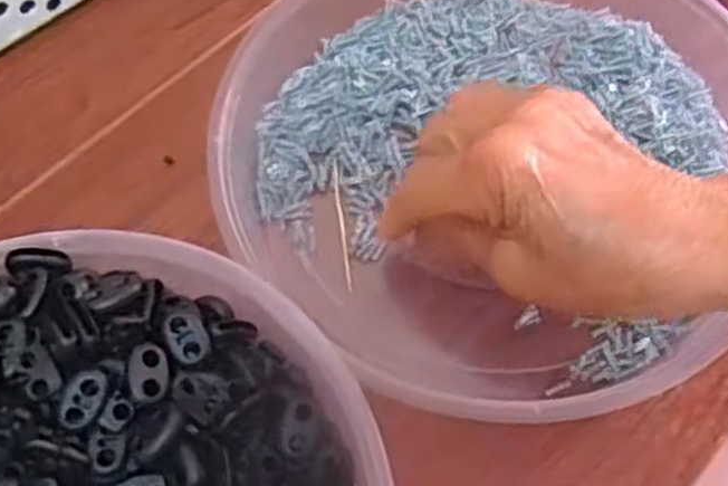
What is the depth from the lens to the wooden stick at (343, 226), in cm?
35.7
